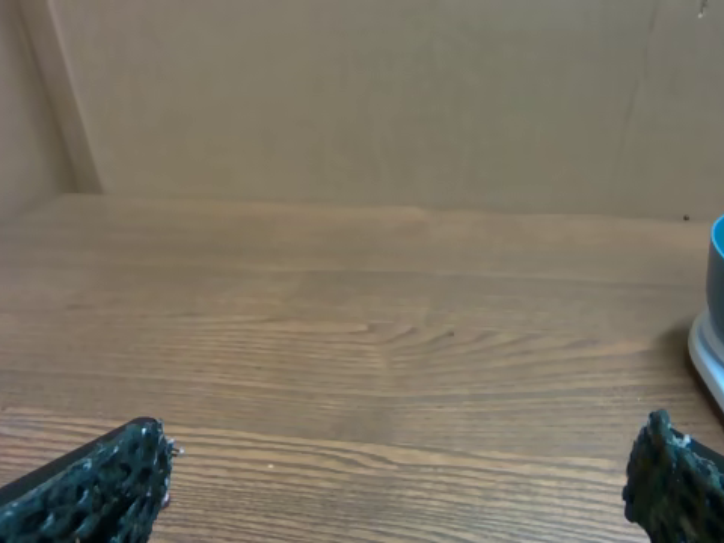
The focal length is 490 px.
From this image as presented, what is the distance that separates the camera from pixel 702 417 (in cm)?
29.5

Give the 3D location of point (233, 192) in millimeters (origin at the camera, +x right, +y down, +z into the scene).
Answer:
(-168, -104, 664)

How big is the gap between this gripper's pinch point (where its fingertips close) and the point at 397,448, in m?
0.214

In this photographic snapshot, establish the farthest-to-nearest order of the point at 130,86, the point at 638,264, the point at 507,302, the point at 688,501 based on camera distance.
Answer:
the point at 130,86
the point at 638,264
the point at 507,302
the point at 688,501

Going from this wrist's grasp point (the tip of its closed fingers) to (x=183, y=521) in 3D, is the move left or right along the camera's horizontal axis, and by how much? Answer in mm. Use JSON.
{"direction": "left", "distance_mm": 102}

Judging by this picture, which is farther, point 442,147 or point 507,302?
point 442,147

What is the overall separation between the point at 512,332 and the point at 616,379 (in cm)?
8.4

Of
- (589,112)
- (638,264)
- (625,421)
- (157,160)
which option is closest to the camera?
(625,421)

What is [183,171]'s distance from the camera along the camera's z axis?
66.3cm

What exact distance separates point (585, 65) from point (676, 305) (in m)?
0.269

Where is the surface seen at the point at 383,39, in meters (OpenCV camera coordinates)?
(0.025, -0.251, 0.529)

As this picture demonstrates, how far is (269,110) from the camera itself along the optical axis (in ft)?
1.959

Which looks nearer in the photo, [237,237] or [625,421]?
[625,421]

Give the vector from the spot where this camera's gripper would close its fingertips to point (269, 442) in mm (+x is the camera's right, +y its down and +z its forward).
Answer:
(-64, 71, 212)

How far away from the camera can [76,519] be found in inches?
2.92

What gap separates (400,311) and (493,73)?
292 millimetres

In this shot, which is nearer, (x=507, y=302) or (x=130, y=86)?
(x=507, y=302)

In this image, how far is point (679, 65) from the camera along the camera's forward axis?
47.8 cm

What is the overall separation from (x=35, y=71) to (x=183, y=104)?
0.609ft

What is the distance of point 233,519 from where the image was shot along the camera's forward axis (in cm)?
26.4

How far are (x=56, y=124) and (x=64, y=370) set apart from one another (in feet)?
1.392

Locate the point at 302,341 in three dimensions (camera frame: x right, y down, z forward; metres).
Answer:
(-0.046, 0.055, 0.392)

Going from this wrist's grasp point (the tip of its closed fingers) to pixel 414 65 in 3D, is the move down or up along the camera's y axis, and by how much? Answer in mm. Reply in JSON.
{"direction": "up", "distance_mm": 261}

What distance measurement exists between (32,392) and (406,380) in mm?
261

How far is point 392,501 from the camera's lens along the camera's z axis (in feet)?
0.869

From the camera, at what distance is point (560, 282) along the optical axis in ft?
1.456

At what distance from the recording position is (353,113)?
0.577m
